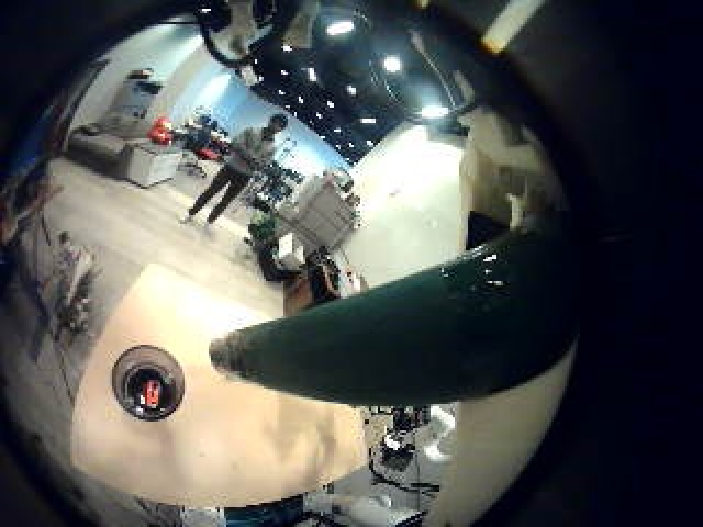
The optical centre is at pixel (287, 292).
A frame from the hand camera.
Which object has the greater depth, the surface at (339, 203) or the surface at (249, 258)?

The surface at (249, 258).

What's the z-distance of the surface at (330, 183) from the camera, in cm? Don't use digits.

One hundred eighty-three centimetres.

Next, the distance between the surface at (183, 306) and the surface at (330, 183). Answer in cm. Don't use digits.

Two hundred sixteen centimetres.

please estimate depth for the surface at (183, 306)
Answer in cm. Don't use digits.

Fifty-three centimetres.

